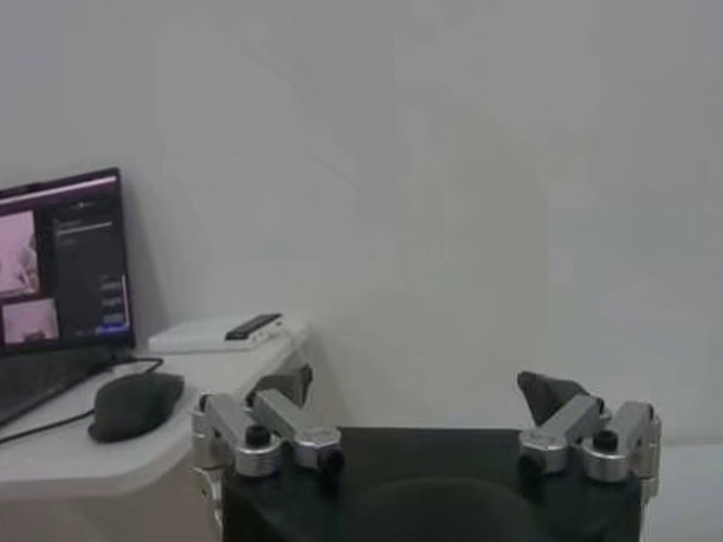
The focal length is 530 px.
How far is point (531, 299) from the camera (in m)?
0.647
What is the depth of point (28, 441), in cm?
47.2
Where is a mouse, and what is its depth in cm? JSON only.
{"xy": [140, 406], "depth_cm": 44.8}
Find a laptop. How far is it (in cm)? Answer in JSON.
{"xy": [28, 265], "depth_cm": 75.2}
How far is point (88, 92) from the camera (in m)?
0.736
